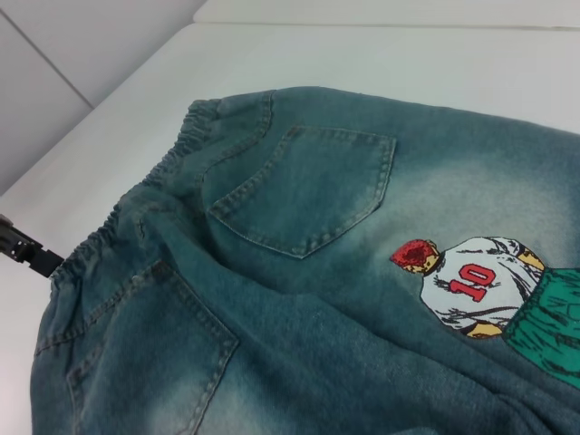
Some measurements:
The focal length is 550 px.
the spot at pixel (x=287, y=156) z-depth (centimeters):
46.5
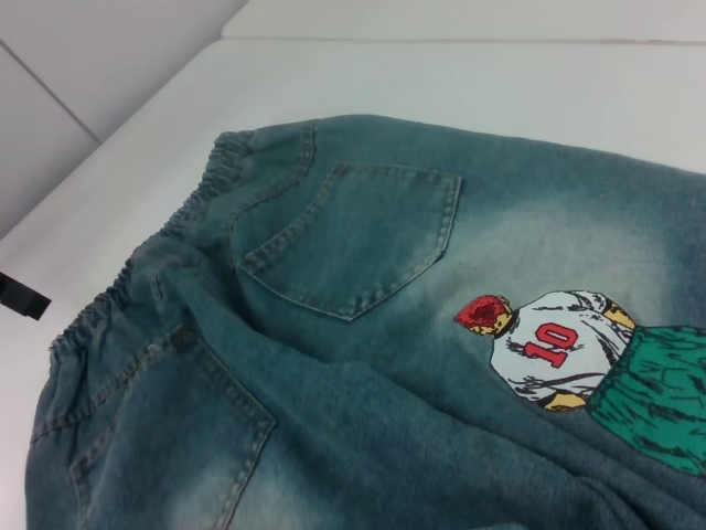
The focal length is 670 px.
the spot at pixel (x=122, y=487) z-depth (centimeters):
38.5
